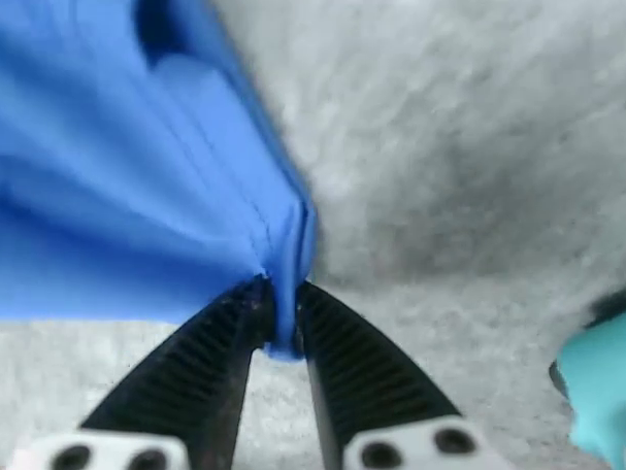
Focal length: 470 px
Need the farther of pixel 80,235 and pixel 594,159 from the camera.
=> pixel 80,235
Need the farther of pixel 582,19 and pixel 242,252 from the camera.
=> pixel 242,252
Need the farther of pixel 519,360 and pixel 533,451 from the camera.
=> pixel 533,451
What depth would a depth sensor at the camera report for pixel 469,348?
=> 14.5 cm
I want to know how far pixel 242,252 is from pixel 469,348.
=> 7.6 cm
